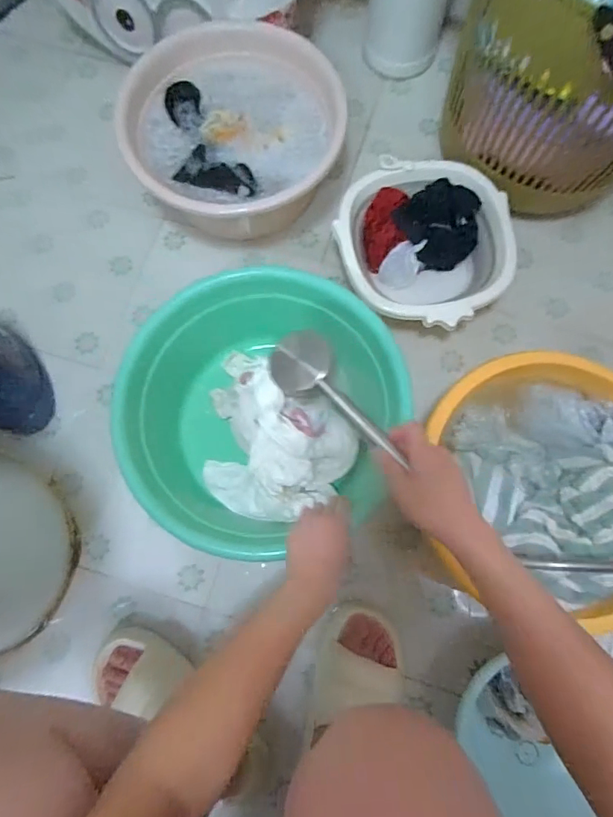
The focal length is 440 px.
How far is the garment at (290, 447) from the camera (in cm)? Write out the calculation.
Edges: (265, 356), (265, 521)
True span: about 24.1 cm
Span in the image = 521 - 356 = 165 px
Depth = focal length * true span / span in the image = 440 * 24.1 / 165 = 64.3 cm
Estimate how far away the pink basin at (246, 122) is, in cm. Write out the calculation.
Edges: (115, 131), (346, 131)
True span: about 39.1 cm
Span in the image = 346 - 115 = 231 px
Depth = focal length * true span / span in the image = 440 * 39.1 / 231 = 74.5 cm
